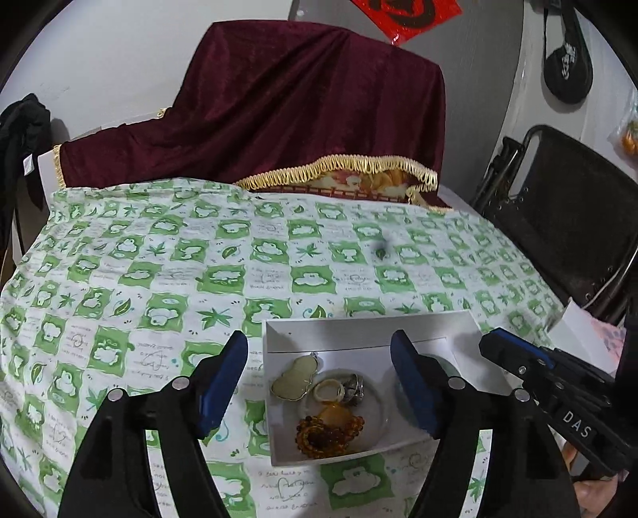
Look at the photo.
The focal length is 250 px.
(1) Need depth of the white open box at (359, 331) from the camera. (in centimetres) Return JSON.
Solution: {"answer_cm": 18.3}
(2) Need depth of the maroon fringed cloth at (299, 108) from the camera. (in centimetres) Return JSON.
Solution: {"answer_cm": 30.9}
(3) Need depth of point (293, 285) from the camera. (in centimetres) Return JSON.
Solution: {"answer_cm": 24.5}
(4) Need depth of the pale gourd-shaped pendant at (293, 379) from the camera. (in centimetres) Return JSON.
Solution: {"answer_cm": 16.6}
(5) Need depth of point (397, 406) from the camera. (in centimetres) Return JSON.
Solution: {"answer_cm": 16.5}
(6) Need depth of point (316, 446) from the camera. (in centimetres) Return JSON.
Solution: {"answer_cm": 11.8}
